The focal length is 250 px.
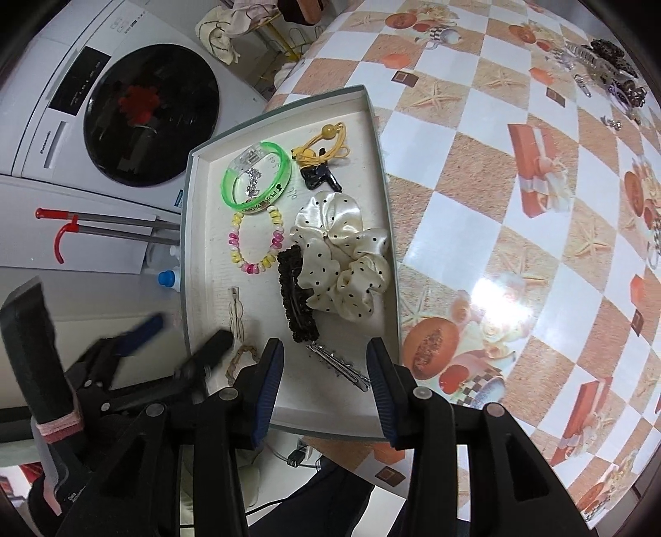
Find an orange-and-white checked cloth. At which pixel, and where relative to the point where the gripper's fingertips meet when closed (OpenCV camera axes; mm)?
(495,185), offset (140, -116, 34)

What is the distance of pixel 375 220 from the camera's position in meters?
0.20

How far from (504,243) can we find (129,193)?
36.51 inches

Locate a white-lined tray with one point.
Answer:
[199,290]

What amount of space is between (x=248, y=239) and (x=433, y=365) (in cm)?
20.3

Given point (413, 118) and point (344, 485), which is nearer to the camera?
point (413, 118)

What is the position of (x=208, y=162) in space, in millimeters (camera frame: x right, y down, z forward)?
(-145, -149, 270)

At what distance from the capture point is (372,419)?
0.19m

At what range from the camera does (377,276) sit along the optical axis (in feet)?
0.53

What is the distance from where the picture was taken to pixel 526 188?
0.497 ft

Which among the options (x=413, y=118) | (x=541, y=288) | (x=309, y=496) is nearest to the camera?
(x=541, y=288)

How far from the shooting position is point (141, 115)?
47.9cm

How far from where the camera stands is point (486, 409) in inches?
2.36

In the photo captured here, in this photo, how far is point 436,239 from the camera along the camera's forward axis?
184 mm

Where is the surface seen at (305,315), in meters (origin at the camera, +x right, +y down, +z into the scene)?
(-0.014, 0.027, 0.201)

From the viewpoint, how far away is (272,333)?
0.23 metres

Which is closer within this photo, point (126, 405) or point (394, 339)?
point (126, 405)

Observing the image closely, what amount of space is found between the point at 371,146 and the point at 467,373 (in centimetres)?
20.7

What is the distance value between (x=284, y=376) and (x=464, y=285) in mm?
176

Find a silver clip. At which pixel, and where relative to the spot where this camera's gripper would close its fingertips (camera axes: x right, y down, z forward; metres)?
(339, 366), offset (0.012, 0.033, 0.074)
